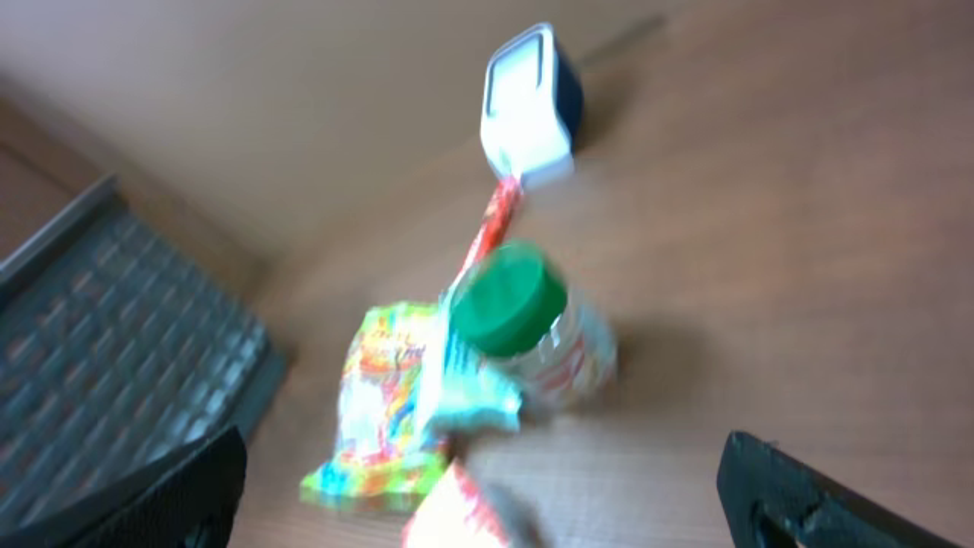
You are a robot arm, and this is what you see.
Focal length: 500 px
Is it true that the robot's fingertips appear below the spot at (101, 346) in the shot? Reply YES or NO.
YES.
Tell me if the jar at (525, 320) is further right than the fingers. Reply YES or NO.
YES.
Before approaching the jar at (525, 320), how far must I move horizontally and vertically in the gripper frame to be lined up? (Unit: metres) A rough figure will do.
0.02 metres to the right / 0.05 metres down.
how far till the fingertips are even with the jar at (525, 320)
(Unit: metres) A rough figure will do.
0.14 metres.
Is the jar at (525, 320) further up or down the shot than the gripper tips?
Up.
